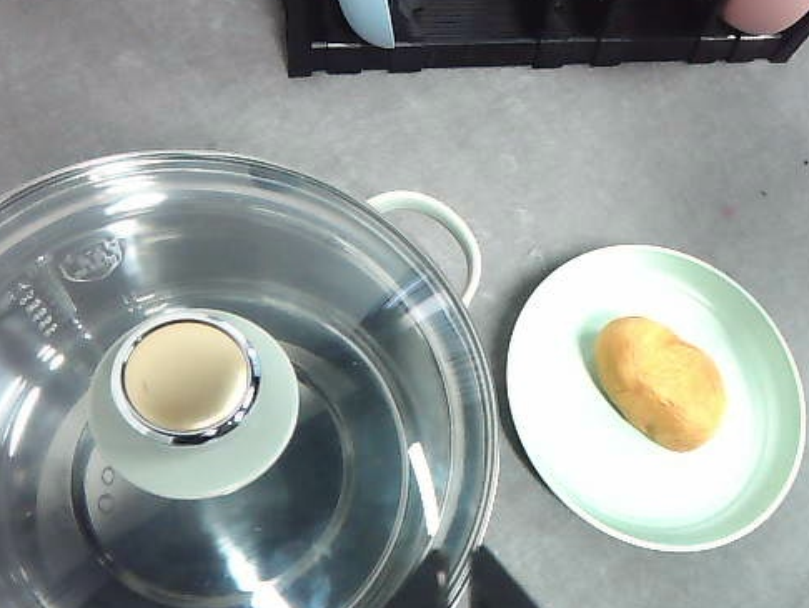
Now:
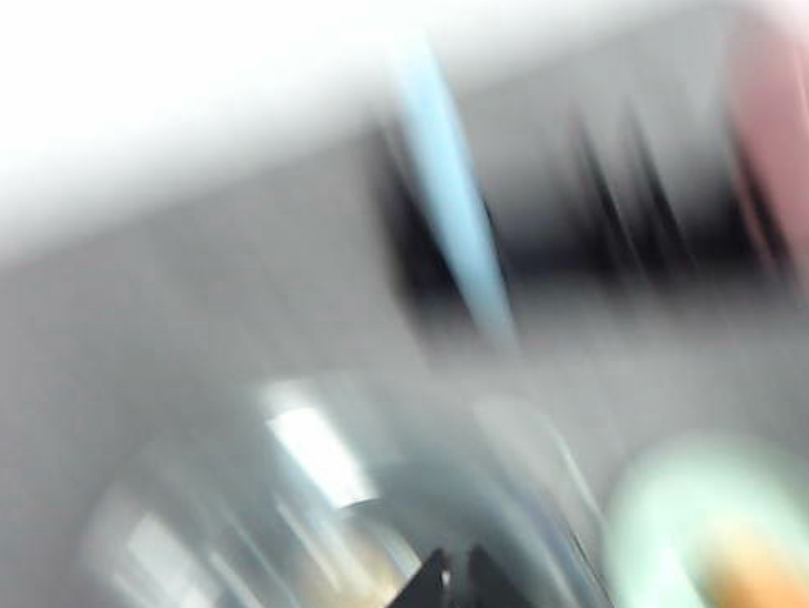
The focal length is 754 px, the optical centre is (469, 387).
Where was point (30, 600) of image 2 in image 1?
out of view
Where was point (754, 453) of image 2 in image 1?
[673, 241]
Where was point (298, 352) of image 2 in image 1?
[150, 91]
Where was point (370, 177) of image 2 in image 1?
out of view
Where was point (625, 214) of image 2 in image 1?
out of view
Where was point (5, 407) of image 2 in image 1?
out of view
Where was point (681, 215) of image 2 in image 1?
out of view
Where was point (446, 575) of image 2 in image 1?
on the gripper
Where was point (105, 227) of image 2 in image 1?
out of view
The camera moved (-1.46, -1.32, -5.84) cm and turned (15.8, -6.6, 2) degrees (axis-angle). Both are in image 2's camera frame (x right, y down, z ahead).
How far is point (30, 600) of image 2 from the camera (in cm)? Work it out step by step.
Same point in image 1: out of view, so can't triangulate
Depth ≈ 48.3 cm
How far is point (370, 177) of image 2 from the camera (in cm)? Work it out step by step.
Same point in image 1: out of view, so can't triangulate
Depth ≈ 72.4 cm
